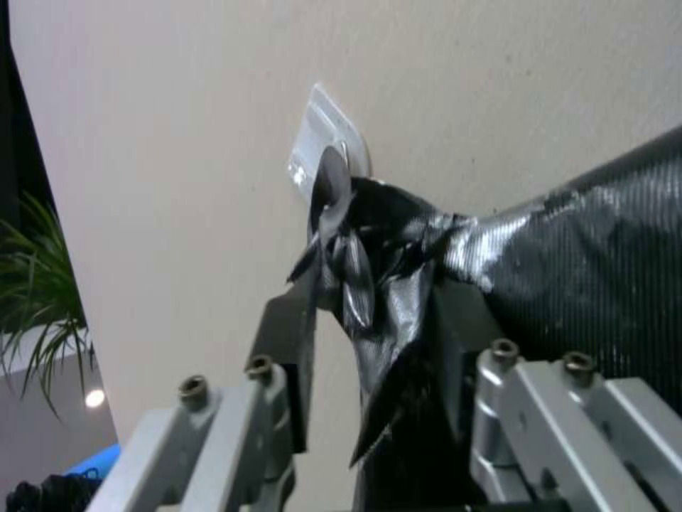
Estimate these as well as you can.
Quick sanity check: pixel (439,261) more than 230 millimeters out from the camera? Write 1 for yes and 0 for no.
0
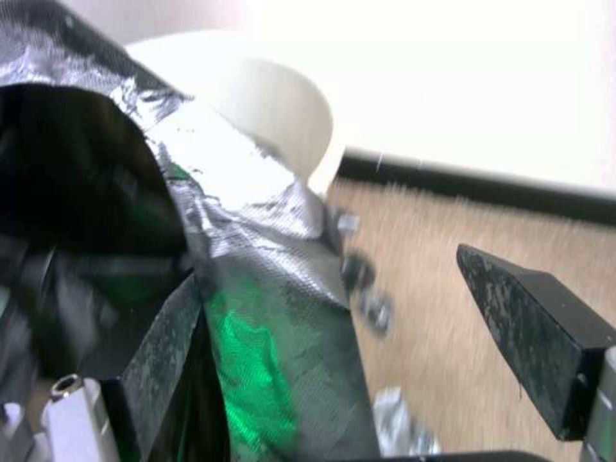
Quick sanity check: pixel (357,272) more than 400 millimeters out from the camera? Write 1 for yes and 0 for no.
1
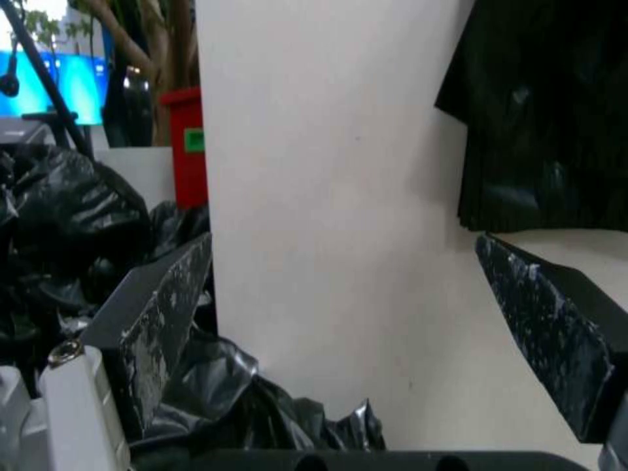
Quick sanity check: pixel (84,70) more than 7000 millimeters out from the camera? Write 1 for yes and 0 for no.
0
